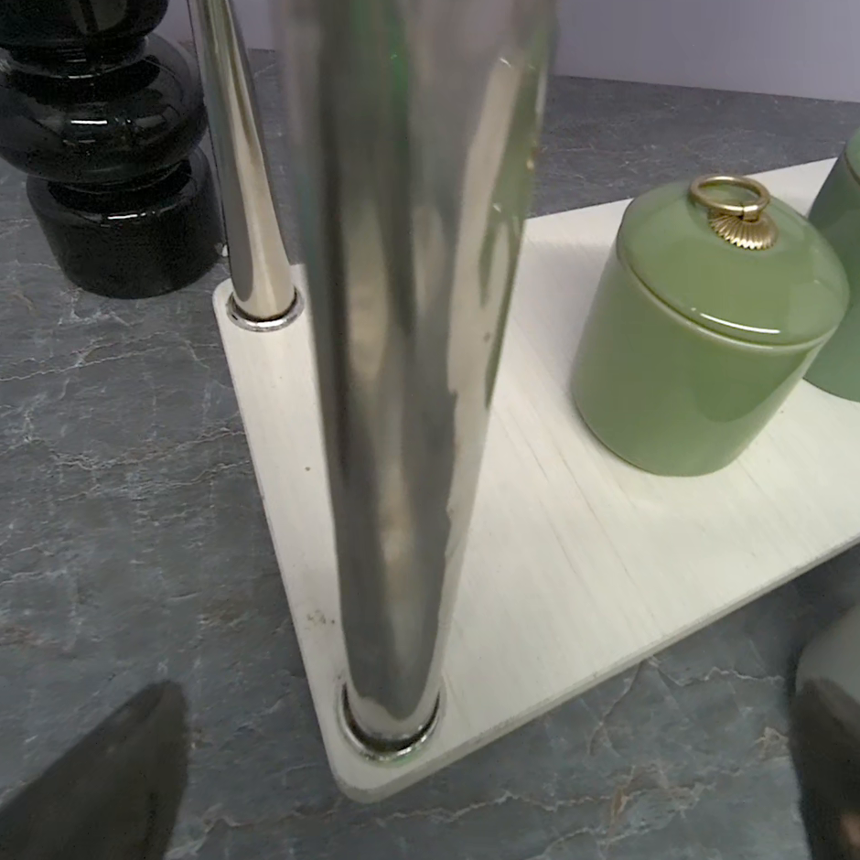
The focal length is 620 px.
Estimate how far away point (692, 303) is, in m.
0.18
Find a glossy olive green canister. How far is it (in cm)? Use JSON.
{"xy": [714, 316], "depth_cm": 18.0}
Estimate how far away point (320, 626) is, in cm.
18.3
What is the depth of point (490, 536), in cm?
20.9
